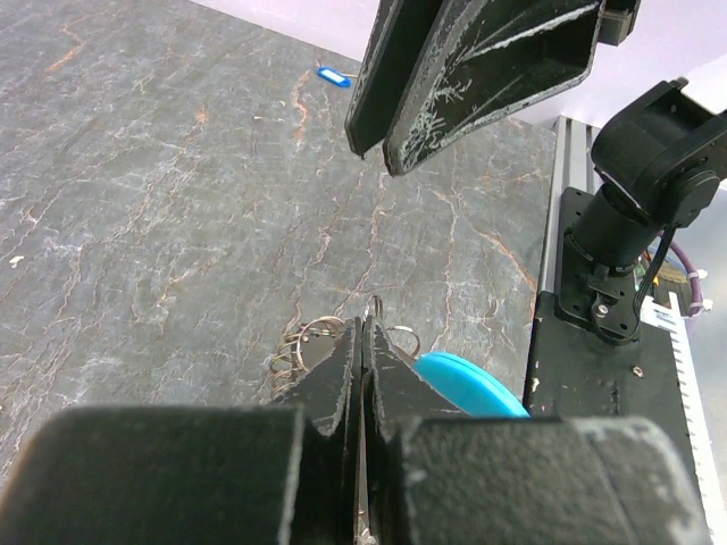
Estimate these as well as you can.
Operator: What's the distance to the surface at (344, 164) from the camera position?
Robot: About 17.7 inches.
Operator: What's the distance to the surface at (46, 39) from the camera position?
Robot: About 19.6 inches.
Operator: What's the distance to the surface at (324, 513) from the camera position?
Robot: About 2.2 inches.
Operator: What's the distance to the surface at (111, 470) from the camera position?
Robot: About 1.2 inches.
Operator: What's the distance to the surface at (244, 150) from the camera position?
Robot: About 17.0 inches.
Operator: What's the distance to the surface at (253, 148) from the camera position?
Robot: About 17.2 inches.
